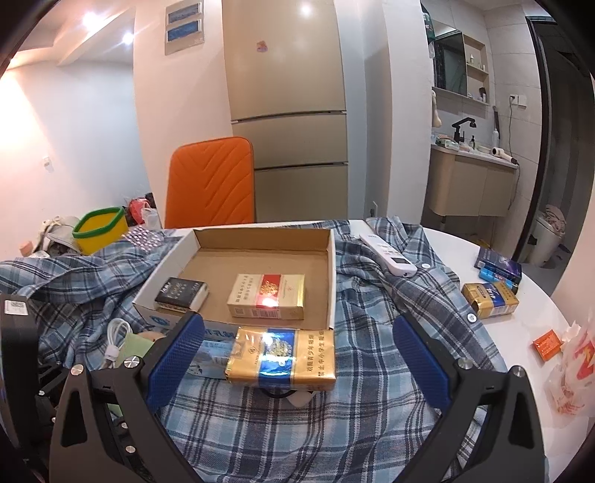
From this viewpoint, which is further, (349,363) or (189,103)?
(189,103)

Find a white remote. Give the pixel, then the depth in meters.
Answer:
(388, 254), 0.304 meters

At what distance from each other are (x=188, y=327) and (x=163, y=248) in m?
0.384

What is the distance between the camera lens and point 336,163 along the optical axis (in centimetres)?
101.5

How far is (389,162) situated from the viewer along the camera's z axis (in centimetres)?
108.5

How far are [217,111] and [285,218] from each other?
3.068 ft

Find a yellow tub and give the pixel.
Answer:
[98, 228]

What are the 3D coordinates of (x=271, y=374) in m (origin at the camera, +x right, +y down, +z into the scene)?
(-0.019, 0.096, 0.154)

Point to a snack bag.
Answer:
[574,368]

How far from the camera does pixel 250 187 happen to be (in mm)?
590

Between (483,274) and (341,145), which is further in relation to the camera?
(341,145)

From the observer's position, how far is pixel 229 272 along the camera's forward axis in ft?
1.094

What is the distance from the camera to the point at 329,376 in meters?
0.150

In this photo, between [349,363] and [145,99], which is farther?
[145,99]

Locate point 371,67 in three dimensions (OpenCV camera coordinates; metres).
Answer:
(0.460, -1.111, 1.022)

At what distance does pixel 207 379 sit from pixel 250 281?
0.133 metres

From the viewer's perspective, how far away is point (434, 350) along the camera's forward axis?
2.76 inches

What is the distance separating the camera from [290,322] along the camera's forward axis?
0.832 feet

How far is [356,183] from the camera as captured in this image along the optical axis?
1.601 metres

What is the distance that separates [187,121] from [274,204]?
0.980 m

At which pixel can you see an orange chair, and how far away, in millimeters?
(210, 182), 635 millimeters
